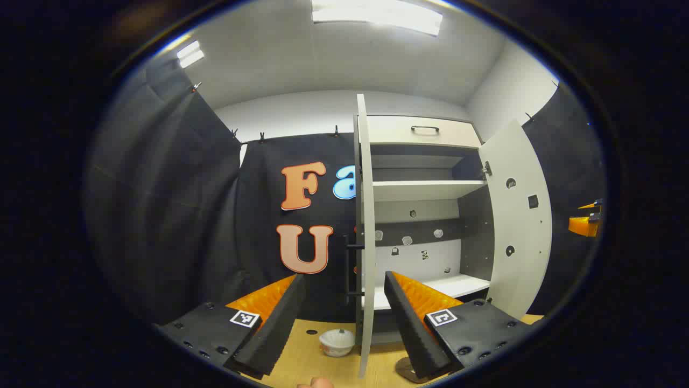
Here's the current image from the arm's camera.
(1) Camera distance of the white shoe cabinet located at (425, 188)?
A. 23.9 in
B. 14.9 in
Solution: A
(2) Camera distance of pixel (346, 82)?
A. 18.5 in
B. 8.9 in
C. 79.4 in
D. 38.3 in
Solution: C
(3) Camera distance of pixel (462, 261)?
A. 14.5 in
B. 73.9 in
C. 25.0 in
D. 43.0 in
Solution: C
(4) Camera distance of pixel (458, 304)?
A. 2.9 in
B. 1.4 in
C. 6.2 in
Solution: A
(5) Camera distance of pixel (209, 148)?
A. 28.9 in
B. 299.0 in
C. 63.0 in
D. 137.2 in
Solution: A
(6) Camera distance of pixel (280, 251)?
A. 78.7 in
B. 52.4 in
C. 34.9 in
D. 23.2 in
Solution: C
